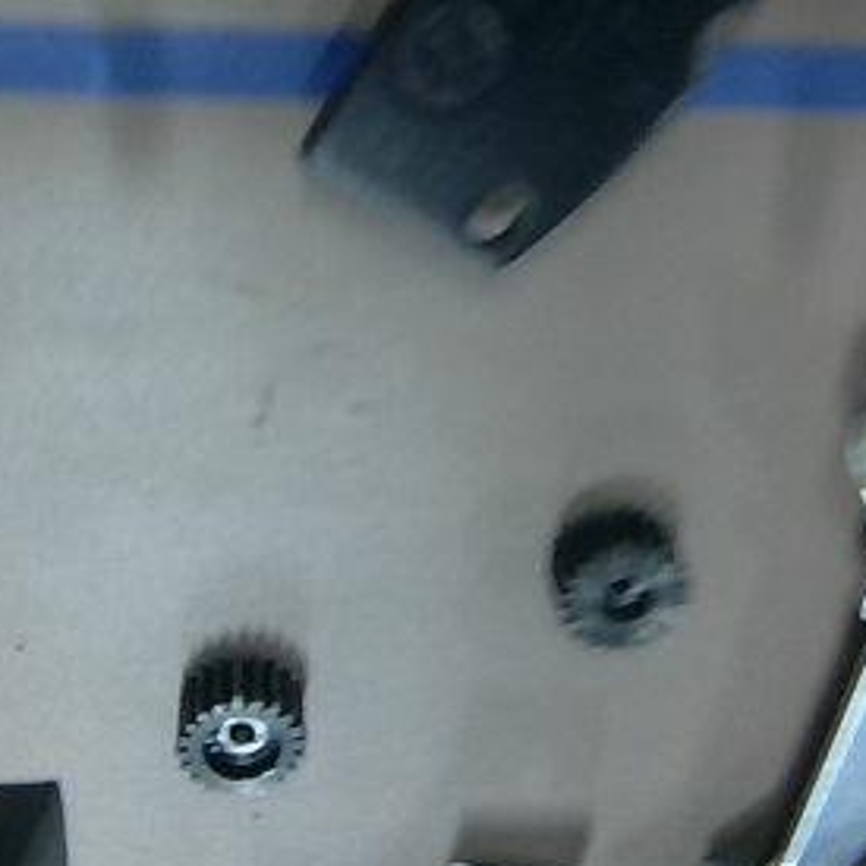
**Question:** For a 0.9 centimetres opening, is the gear at (237, 700) narrow enough?
**Answer:** no

**Question:** Estimate the distance between the camera and the gear at (237, 700).
**Answer:** 24.0 centimetres

